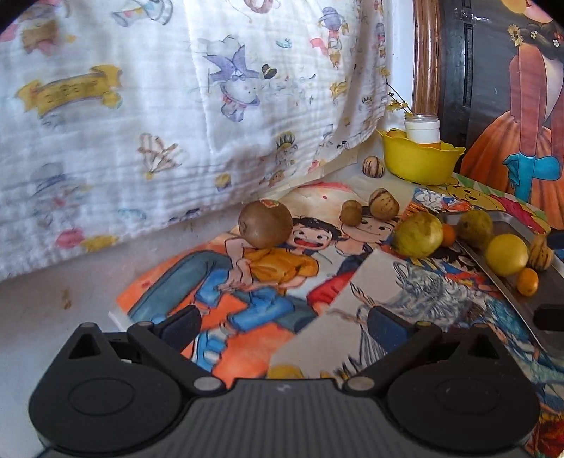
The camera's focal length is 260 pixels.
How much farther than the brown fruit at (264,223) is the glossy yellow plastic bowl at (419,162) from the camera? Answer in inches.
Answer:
My estimate is 7.9 inches.
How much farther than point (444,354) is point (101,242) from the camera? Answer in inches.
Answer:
My estimate is 3.5 inches.
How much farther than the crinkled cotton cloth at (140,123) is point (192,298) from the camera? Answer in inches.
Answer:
My estimate is 2.7 inches.
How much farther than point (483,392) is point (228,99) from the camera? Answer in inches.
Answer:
My estimate is 5.4 inches.
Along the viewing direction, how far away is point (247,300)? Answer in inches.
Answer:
8.5 inches from the camera.
